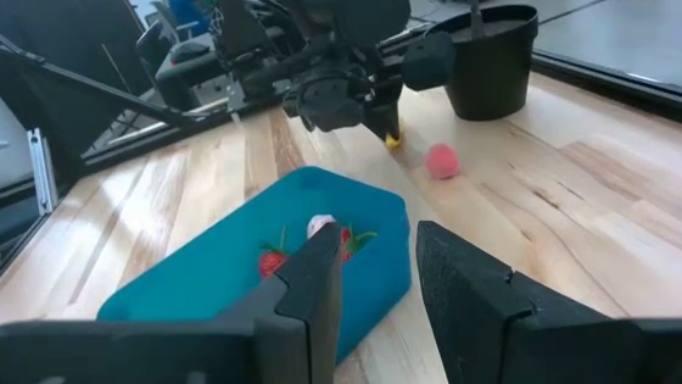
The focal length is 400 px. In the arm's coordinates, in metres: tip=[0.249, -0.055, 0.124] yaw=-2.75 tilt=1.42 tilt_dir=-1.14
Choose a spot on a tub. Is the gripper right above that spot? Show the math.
Tub: pixel (251, 270)
Where the gripper would land: below the picture
Gap right in the picture ≈ -0.123 m
Gap up in the picture ≈ 0.151 m
Picture right, in the arm's axes = (cos(yaw), sin(yaw)) = (cos(-2.75), sin(-2.75)) = (-0.924, -0.382)
Picture up, in the arm's axes = (-sin(yaw), cos(yaw)) = (0.382, -0.924)
Move = gap right × picture right + gap up × picture up = -0.123 × (-0.924, -0.382) + 0.151 × (0.382, -0.924) = (0.171, -0.093) m
Target = tip + move = (0.249, -0.055) + (0.171, -0.093) = (0.420, -0.148) m
Distance to move = √(0.171² + (-0.093)²) = 0.195 m
Lined up (within 0.02 m)? 0.195 ≥ 0.02, so no
